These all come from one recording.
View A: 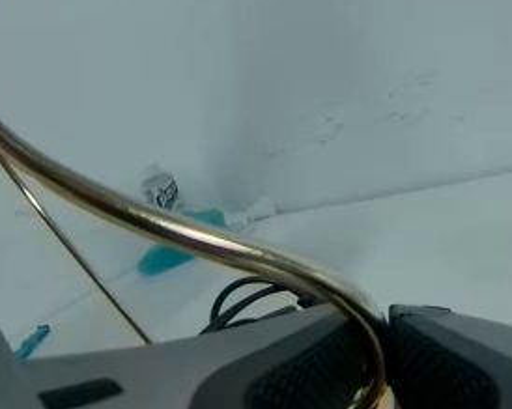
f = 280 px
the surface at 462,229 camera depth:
0.241 meters
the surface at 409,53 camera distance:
0.326 meters
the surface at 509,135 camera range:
0.270 meters
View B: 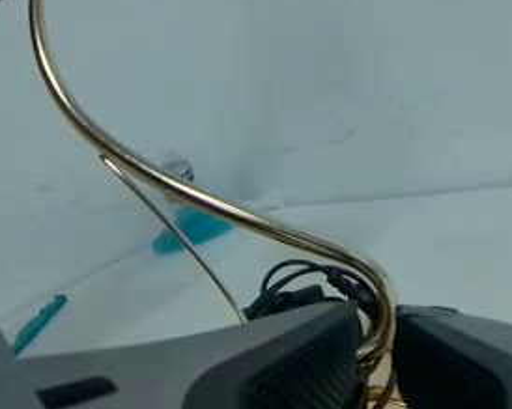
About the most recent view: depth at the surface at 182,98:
0.758 meters
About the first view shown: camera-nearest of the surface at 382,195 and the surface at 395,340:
the surface at 395,340
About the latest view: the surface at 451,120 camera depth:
0.353 meters
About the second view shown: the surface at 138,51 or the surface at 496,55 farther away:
the surface at 138,51
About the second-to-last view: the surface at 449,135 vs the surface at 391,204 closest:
the surface at 449,135
